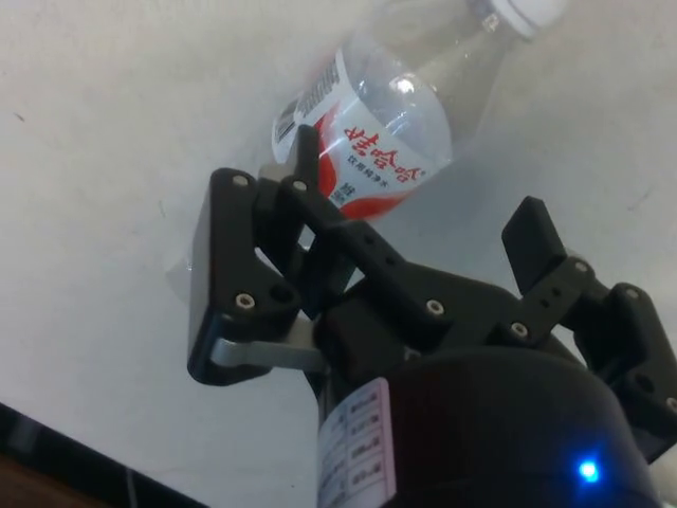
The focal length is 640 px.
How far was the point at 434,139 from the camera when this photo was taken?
0.25m

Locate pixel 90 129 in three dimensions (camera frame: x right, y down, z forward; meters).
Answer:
(-0.128, -0.069, 0.332)

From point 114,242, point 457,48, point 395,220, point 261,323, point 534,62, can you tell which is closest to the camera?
point 261,323

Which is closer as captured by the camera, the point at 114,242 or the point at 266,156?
the point at 266,156

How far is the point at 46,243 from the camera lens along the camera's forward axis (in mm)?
400

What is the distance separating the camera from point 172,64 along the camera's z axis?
0.30 meters

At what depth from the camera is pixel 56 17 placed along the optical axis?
28.7 centimetres

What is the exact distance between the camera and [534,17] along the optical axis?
0.746 ft

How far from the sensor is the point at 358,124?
9.76 inches

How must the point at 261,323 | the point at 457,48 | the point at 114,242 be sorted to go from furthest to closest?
the point at 114,242
the point at 457,48
the point at 261,323

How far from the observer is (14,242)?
1.316ft

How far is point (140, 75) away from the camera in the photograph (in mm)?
306

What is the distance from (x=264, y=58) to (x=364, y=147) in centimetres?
7.8

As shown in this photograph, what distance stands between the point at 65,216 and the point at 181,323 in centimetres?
11.3

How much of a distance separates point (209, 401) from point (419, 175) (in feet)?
1.12

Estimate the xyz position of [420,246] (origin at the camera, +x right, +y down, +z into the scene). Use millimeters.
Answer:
(47, -12, 380)

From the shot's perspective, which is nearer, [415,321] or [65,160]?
[415,321]

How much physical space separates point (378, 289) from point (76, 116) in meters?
0.24

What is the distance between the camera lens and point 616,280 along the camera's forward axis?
0.39 meters

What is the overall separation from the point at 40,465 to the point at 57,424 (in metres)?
0.23

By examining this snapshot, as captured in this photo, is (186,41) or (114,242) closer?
(186,41)

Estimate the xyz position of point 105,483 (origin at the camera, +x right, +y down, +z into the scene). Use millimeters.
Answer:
(-288, 266, 794)

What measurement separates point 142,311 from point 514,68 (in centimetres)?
29.2
